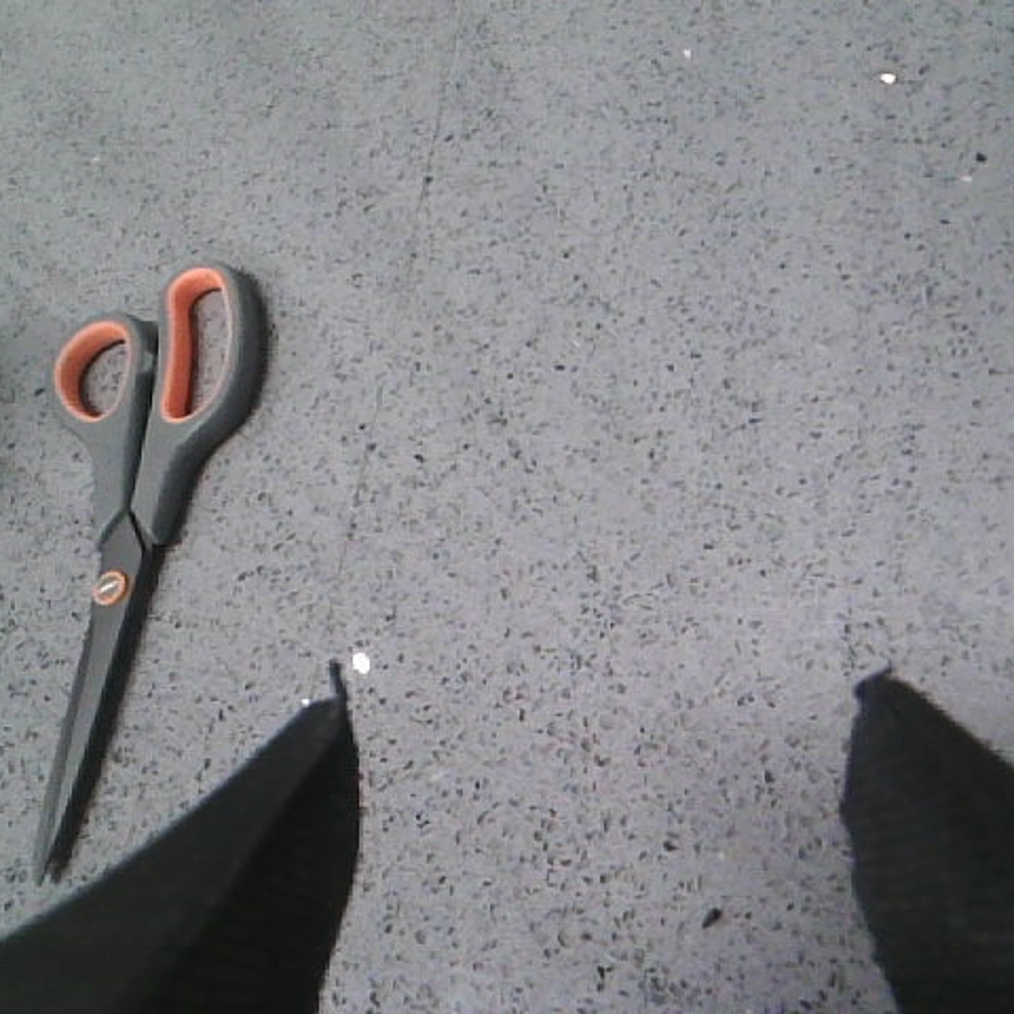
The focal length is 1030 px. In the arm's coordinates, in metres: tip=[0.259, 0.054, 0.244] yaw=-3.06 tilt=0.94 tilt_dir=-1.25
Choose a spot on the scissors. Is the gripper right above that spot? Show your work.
Scissors: pixel (151, 442)
Going straight down, the gripper lands at: (808, 923)
Error right in the image ~ -0.183 m
Error up in the image ~ 0.151 m
Image right, in the arm's axes = (cos(yaw), sin(yaw)) = (cos(-3.06), sin(-3.06)) = (-0.997, -0.082)
Image up, in the arm's axes = (-sin(yaw), cos(yaw)) = (0.082, -0.997)
Move = error right * image right + error up * image up = -0.183 * (-0.997, -0.082) + 0.151 * (0.082, -0.997) = (0.195, -0.136) m
New position = tip + move = (0.259, 0.054) + (0.195, -0.136) = (0.454, -0.082) m
Length of the move = sqrt(0.195**2 + (-0.136)**2) = 0.238 m
Lined up (within 0.02 m)? 0.238 >= 0.02, so no
